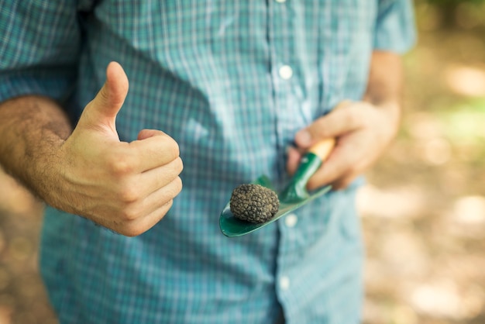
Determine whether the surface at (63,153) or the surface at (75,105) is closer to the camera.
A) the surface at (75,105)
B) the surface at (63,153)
B
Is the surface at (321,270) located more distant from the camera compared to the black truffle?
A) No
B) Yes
B
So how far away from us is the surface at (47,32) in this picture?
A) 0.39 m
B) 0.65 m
B
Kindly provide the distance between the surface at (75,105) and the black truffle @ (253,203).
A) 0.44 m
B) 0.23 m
B
